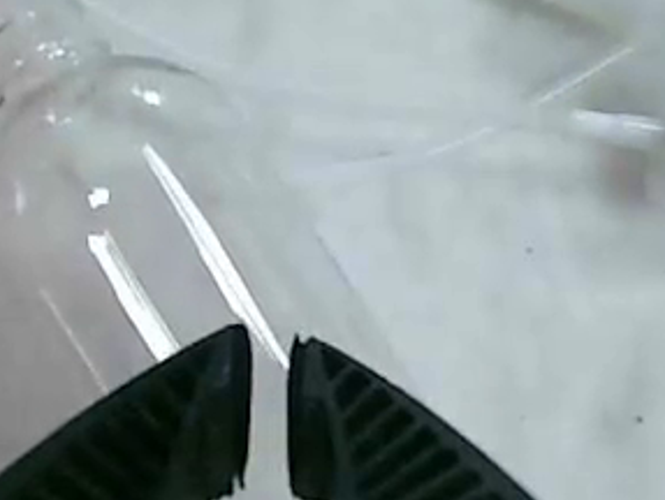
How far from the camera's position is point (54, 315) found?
17.9 centimetres

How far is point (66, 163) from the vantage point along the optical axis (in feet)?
0.597

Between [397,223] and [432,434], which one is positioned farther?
[397,223]

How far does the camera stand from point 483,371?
0.185 metres

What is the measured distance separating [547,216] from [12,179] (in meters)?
0.095

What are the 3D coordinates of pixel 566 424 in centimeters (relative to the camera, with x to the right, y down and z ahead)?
(4.1, 3.0, 18.6)

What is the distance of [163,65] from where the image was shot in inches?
7.38

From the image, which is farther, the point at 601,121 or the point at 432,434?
the point at 601,121

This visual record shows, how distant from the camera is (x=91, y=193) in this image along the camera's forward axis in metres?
0.182

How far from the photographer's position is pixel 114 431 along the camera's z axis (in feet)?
0.372

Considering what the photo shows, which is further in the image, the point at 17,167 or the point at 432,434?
the point at 17,167

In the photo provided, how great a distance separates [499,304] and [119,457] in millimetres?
94

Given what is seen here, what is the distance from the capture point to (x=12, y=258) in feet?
0.589

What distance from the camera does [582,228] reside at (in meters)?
0.192

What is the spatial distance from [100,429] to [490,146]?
103 millimetres

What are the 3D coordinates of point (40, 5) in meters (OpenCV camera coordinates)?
(-0.053, -0.044, 0.187)

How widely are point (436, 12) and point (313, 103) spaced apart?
0.029 meters

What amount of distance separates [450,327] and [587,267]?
27 mm

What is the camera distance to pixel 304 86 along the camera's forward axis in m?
0.191

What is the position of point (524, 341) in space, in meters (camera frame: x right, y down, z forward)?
(0.034, 0.016, 0.187)

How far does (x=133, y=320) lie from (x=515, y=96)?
0.263 ft
